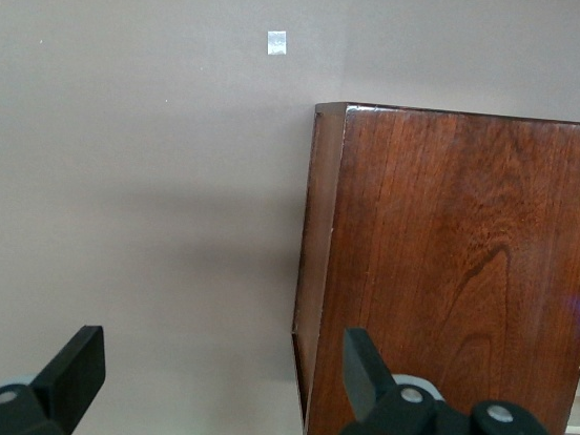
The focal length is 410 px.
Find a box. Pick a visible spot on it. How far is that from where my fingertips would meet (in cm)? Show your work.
Where the fingertips would meet: pixel (225, 341), depth ≈ 16.4 cm
Box: pixel (448, 267), depth ≈ 36.9 cm
Ahead = object depth - fingertip depth = 36.9 - 16.4 = 20.5 cm
Right of the fingertips ≈ 19.0 cm
Down from the fingertips ≈ 1.1 cm
Straight-line distance = sqrt(ahead^2 + right^2 + down^2) = sqrt(20.5^2 + 19.0^2 + 1.1^2) = 28.0 cm
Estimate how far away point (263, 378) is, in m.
0.624
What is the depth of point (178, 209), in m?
0.577
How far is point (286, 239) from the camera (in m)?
0.583
